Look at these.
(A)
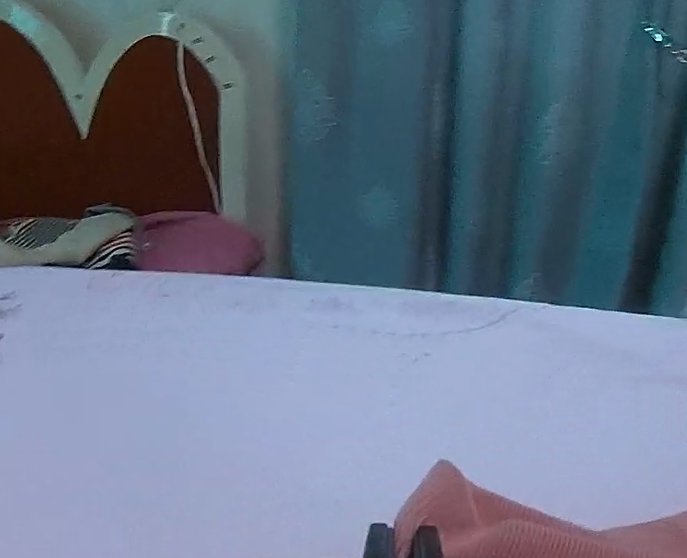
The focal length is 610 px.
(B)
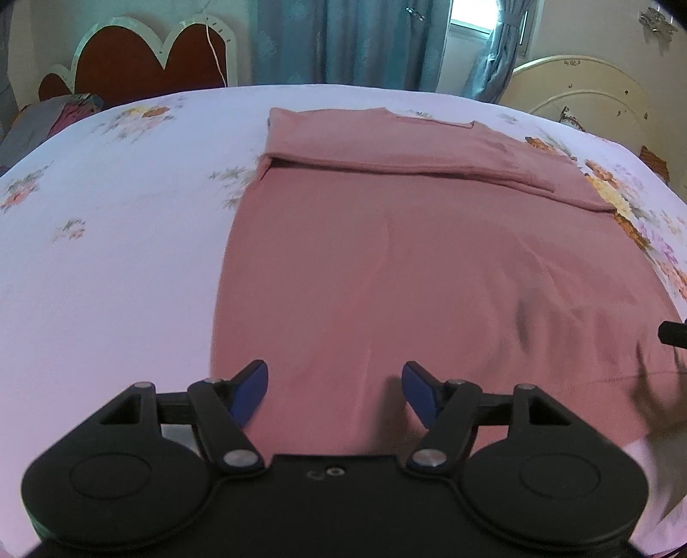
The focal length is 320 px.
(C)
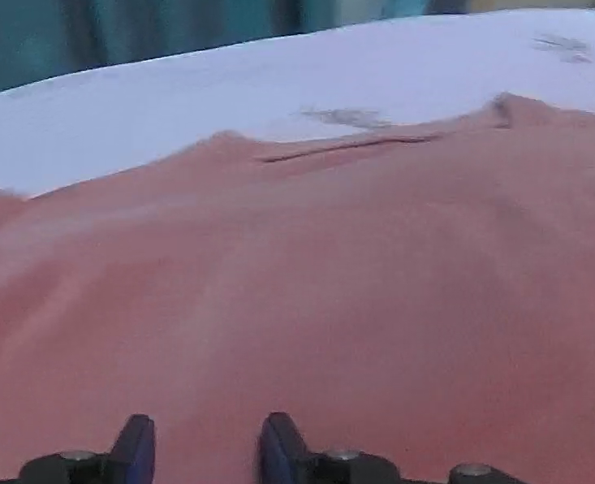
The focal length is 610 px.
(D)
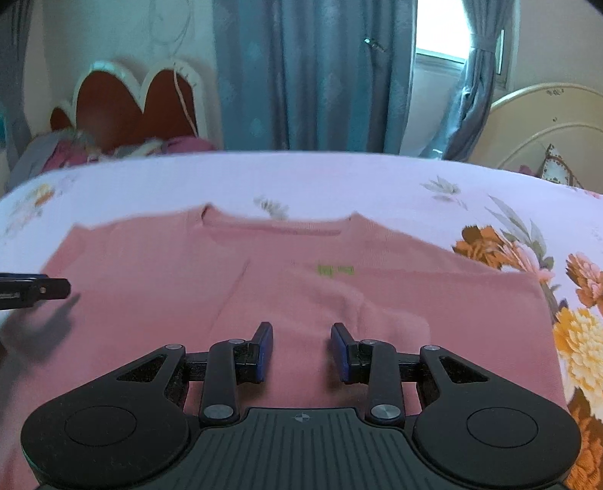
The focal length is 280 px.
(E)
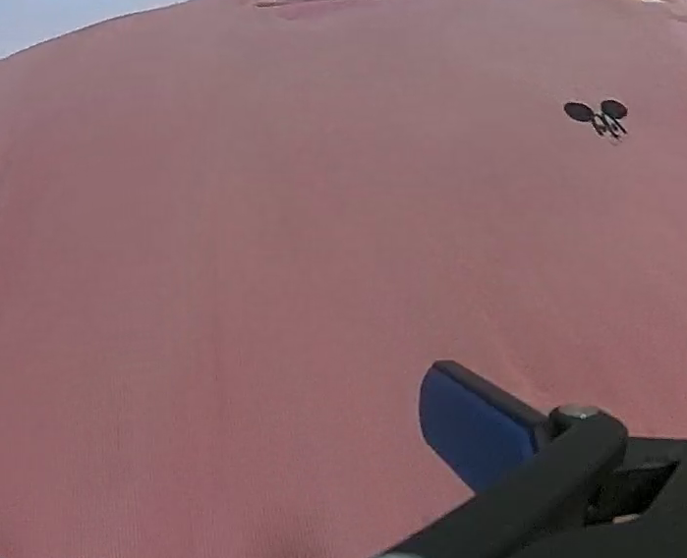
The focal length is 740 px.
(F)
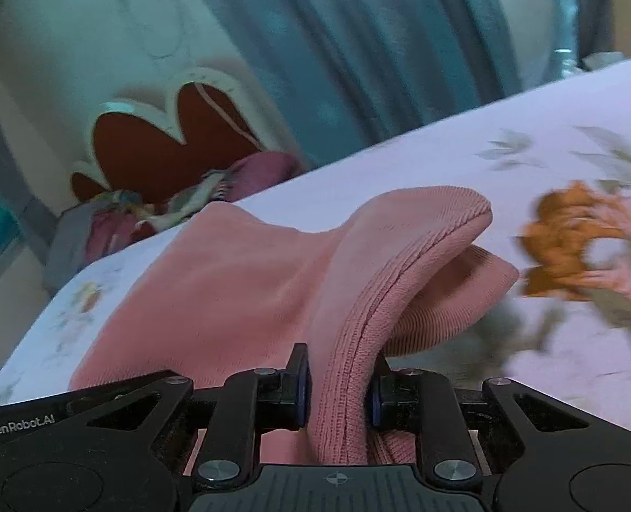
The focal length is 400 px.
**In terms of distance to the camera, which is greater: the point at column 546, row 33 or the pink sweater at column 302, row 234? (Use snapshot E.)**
point at column 546, row 33

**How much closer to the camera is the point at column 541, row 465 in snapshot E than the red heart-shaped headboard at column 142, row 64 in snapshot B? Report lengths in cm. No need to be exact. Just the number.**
99

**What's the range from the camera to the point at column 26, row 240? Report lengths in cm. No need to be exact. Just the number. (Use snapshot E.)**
35

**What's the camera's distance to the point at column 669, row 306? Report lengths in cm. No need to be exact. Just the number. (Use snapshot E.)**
34

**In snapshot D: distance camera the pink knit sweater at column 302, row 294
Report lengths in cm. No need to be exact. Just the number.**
21

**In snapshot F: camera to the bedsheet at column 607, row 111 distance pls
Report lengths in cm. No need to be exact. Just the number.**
30

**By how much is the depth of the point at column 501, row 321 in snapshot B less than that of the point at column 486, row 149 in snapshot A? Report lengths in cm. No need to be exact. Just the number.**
93

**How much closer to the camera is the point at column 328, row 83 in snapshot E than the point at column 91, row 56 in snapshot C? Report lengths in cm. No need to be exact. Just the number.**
75

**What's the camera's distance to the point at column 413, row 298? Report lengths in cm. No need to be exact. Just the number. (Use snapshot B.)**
21

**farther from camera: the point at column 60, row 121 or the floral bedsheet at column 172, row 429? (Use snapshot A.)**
point at column 60, row 121

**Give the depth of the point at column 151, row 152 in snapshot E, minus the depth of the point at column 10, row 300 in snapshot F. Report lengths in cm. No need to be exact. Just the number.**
-133

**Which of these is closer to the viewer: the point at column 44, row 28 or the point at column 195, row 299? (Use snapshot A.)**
point at column 195, row 299

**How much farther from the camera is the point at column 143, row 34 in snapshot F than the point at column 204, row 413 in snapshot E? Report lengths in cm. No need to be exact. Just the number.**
107

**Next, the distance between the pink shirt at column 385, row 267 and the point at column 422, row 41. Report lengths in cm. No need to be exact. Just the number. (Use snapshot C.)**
31

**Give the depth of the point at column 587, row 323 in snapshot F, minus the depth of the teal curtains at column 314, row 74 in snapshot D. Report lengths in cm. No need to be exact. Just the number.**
-86

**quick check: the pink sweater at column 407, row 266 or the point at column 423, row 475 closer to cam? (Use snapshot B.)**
point at column 423, row 475

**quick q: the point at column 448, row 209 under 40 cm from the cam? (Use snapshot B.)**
yes

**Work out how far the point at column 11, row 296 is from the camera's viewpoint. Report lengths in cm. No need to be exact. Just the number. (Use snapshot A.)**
40

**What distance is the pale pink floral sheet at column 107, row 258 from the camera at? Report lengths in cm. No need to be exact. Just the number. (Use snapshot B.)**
22

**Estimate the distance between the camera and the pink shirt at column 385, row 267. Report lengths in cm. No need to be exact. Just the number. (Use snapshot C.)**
21

